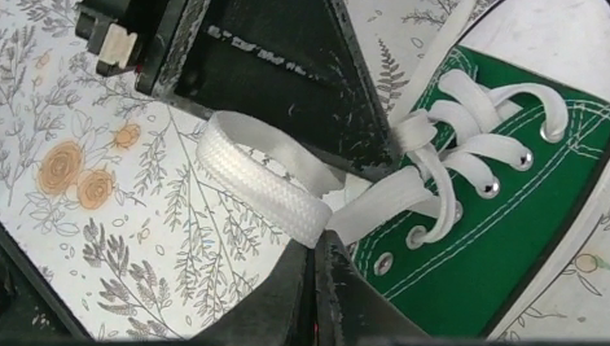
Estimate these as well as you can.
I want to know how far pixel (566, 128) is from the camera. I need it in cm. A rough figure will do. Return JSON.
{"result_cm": 22}
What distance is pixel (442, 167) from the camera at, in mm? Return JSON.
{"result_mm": 200}
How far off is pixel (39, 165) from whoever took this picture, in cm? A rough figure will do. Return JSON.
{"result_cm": 39}
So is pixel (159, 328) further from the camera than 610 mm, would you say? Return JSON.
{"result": false}
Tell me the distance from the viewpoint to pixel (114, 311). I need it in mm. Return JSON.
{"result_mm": 318}
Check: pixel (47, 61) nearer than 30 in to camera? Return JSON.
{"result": true}
